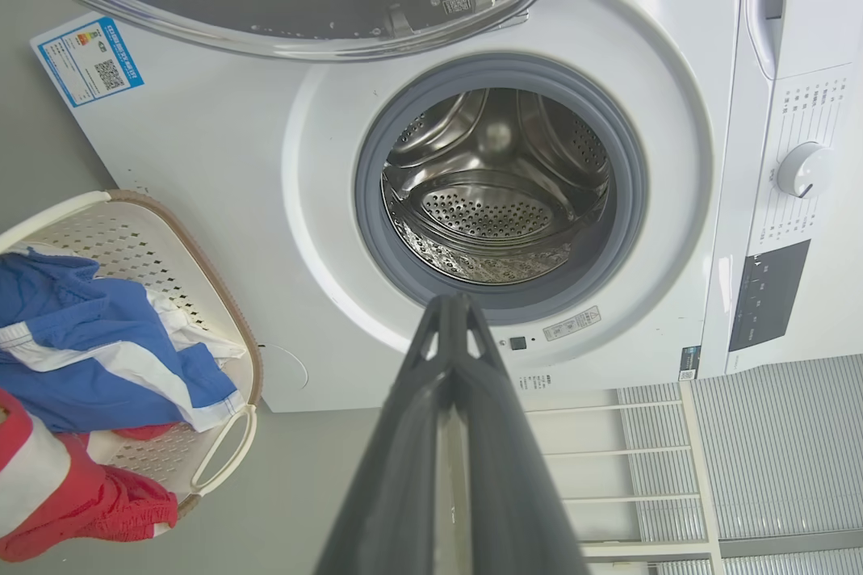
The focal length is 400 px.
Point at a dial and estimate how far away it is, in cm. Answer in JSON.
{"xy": [804, 174], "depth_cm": 40.2}
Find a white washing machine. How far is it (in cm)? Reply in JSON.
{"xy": [409, 211], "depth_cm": 53.1}
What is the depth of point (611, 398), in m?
1.810
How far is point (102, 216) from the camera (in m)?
0.383
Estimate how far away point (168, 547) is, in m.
0.507
